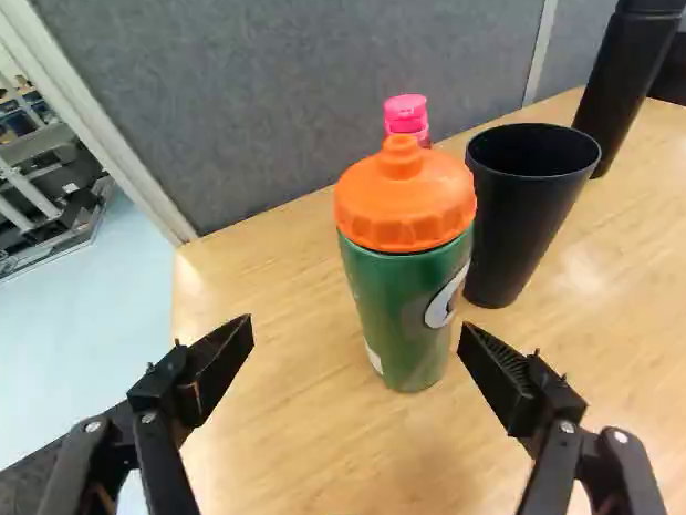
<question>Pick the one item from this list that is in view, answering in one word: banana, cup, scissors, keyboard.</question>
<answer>Cup</answer>
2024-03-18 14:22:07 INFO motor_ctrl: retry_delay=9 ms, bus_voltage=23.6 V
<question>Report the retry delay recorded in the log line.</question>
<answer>9 ms</answer>
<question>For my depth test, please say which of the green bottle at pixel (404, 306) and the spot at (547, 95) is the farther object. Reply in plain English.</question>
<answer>I think the spot at (547, 95).</answer>
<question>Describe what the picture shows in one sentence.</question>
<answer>Two black gripper fingers reach toward a green bottle with an orange lid on a wooden table, with a black cup, a pink-capped item and another black object behind it, next to a grey partition.</answer>
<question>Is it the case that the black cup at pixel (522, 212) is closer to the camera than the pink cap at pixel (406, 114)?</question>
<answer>yes</answer>
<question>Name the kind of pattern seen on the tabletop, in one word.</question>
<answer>Woodgrain</answer>
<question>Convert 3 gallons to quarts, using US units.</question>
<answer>12 quarts</answer>
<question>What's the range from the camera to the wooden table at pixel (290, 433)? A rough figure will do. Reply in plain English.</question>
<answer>Its depth is about 9 inches.</answer>
